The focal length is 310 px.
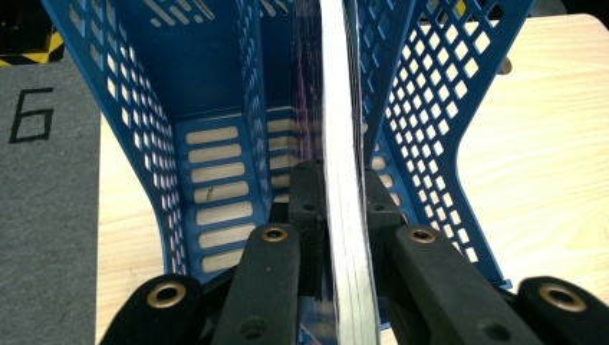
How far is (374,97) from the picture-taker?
0.223 metres

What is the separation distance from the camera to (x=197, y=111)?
358mm

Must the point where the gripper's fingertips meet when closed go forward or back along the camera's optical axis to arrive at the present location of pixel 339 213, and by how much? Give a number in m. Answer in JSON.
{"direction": "back", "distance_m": 0.039}

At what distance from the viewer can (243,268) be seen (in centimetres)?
6.3

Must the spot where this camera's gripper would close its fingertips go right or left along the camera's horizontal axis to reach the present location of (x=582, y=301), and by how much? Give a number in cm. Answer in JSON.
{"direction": "right", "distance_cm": 4.0}

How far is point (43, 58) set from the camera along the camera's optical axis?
1096mm

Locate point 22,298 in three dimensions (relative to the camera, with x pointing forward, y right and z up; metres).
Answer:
(0.807, -0.734, -0.327)

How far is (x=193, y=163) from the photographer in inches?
13.60

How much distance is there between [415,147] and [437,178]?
4.2 cm

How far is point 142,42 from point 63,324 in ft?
2.879

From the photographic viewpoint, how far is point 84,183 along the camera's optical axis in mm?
942

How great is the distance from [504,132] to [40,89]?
53.14 inches

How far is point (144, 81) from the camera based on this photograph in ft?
0.825

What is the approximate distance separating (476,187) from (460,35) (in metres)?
0.203

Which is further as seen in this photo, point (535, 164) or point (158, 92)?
point (535, 164)

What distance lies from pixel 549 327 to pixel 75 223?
1.103 meters

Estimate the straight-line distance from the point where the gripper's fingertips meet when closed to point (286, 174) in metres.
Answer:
0.243

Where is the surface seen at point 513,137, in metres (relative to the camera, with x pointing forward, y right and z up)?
(0.415, 0.281, 0.048)

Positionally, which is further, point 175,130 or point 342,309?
point 175,130

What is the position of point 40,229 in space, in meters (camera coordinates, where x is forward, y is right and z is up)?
(0.878, -0.748, -0.161)

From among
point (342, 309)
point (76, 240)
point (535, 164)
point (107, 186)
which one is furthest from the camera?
point (76, 240)

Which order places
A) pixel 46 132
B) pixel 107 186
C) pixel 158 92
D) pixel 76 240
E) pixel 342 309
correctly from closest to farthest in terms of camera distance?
pixel 342 309
pixel 158 92
pixel 107 186
pixel 76 240
pixel 46 132

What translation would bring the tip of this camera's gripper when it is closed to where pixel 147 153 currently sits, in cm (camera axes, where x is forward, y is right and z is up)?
(10.7, -12.1, 2.1)

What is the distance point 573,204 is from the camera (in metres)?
0.382

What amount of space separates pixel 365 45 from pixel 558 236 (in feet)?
1.094

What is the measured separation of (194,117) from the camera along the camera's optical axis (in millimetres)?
363

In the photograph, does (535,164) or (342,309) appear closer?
(342,309)
